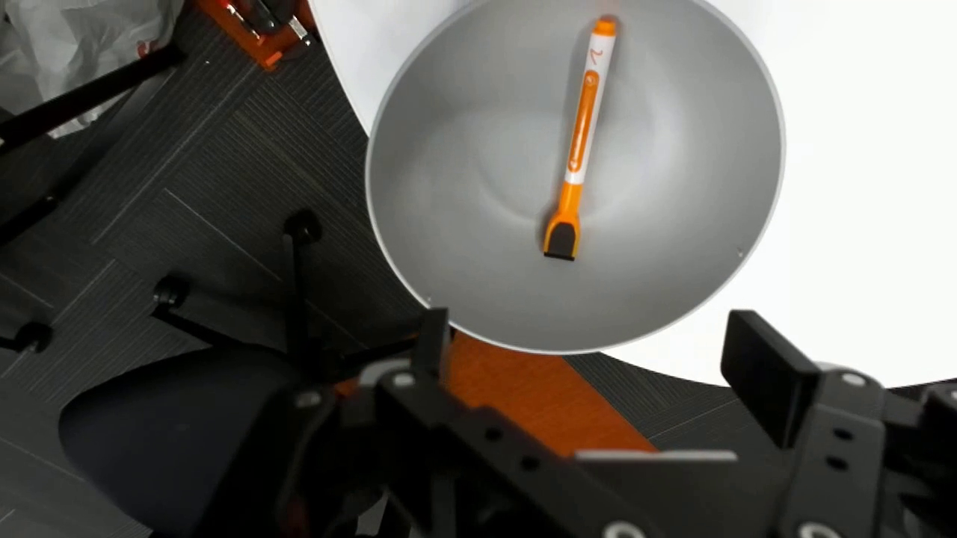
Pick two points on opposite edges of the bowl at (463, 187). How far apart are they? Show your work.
Actual span ≈ 17.2 cm
Edges: (365, 176), (783, 176)
Apparent span = 783 − 365 = 418 px
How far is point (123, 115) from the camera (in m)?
1.095
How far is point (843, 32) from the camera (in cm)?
25.3
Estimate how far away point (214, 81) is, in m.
1.052
